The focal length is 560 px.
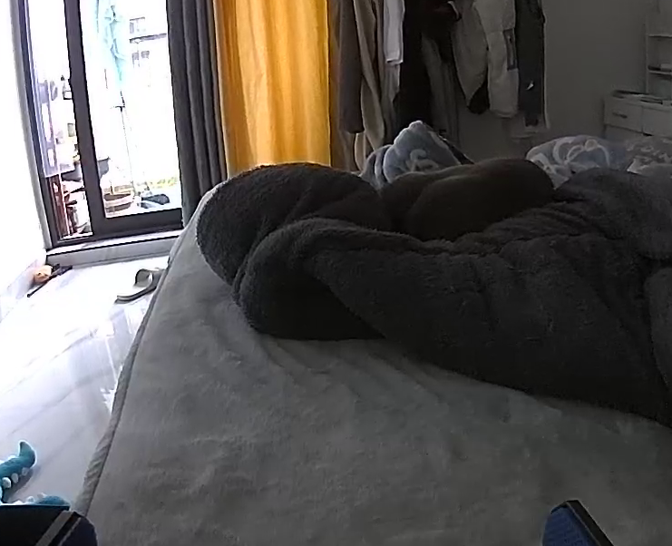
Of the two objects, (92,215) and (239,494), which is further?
(92,215)

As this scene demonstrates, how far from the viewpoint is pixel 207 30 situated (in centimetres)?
197.2

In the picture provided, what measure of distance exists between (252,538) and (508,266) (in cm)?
38.0

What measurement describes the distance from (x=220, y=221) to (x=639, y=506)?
545 millimetres

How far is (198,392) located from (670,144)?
1.477 meters

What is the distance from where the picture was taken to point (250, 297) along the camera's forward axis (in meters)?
0.602

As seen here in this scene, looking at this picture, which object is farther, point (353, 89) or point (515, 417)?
point (353, 89)

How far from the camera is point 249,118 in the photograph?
2.130m

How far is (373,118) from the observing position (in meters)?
2.009

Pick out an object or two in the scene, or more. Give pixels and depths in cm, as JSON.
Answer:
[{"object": "heaped dark fleece blanket", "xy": [548, 301], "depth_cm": 50.5}]

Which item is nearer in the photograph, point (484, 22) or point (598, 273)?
point (598, 273)

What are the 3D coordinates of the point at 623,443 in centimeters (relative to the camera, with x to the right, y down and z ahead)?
(24.2, 13.5, 40.5)

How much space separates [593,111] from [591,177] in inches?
82.64

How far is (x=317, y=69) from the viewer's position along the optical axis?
2134mm

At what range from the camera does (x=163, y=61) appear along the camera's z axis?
2345 millimetres

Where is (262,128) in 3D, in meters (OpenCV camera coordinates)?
(-0.283, -0.574, 2.138)

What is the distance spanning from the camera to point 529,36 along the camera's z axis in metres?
1.999

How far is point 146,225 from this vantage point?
2.564m
